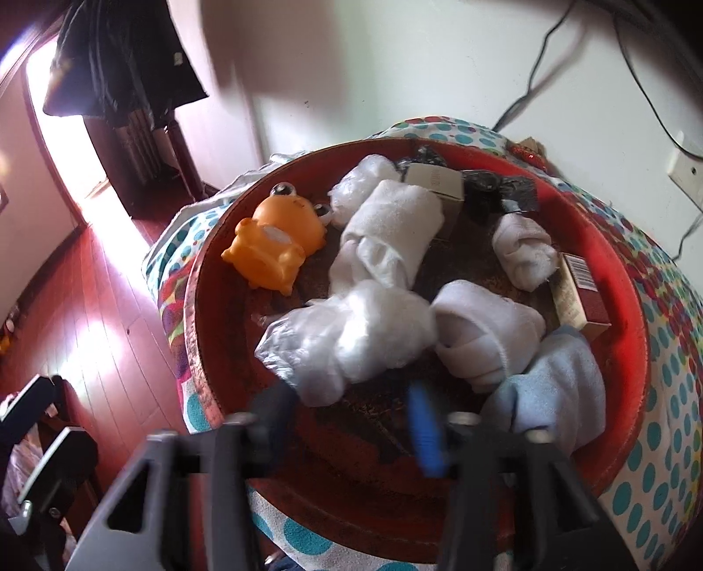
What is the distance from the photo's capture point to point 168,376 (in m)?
0.75

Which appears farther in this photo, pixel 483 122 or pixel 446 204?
pixel 483 122

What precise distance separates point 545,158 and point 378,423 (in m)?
0.44

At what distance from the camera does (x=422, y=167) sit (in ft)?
0.63

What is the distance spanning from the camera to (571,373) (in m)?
0.09

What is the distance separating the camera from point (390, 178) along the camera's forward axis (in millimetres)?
201

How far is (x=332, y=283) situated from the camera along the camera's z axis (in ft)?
0.51

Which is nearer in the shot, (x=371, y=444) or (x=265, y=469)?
(x=265, y=469)

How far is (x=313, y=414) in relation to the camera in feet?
0.43

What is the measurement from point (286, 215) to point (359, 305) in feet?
0.29

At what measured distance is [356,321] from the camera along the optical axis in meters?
0.10

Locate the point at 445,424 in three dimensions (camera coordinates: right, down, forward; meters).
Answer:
(0.029, 0.039, 0.073)

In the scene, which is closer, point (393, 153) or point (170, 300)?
point (170, 300)

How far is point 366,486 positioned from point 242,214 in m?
0.19

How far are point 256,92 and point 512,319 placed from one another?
2.838 ft

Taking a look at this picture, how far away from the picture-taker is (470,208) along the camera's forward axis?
0.21m

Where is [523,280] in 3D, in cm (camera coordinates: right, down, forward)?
(12.2, -1.2, 16.2)

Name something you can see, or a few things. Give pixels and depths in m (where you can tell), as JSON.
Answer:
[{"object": "orange frog toy", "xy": [277, 246], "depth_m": 0.143}, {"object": "round red tray", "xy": [198, 281], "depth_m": 0.136}, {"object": "crumpled clear plastic bag", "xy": [347, 338]}, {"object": "pale blue sock", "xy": [554, 387], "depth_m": 0.084}]
